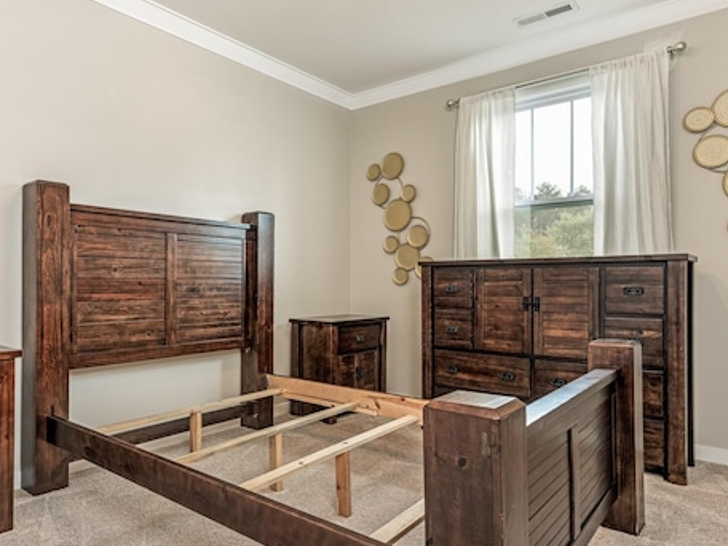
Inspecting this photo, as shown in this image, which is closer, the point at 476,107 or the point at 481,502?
the point at 481,502

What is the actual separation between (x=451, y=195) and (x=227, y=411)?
242 centimetres

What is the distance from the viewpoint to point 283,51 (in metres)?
3.77

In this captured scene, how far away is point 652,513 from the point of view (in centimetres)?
228

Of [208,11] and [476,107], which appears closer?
[208,11]

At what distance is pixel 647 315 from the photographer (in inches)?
108

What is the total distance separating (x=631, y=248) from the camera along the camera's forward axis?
10.6ft

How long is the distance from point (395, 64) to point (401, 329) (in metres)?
2.19

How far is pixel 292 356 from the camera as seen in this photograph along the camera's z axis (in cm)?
390

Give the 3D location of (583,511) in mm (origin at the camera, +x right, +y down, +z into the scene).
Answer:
(690, 756, 1598)

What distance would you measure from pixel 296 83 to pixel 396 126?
3.14 ft

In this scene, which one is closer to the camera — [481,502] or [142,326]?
[481,502]

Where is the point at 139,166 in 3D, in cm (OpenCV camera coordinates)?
(-140, -66, 303)

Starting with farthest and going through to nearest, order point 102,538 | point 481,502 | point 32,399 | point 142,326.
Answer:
point 142,326
point 32,399
point 102,538
point 481,502

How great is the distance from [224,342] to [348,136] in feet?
8.00

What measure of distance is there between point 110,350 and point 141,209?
0.90 meters

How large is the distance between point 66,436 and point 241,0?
2.65 metres

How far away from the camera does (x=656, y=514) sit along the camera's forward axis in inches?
88.9

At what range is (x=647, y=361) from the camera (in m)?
2.75

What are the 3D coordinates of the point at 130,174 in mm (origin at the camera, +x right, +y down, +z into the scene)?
(-1441, -601, 2978)

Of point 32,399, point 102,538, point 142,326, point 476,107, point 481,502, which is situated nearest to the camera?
point 481,502

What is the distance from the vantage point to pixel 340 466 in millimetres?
2129

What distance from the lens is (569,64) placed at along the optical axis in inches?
142
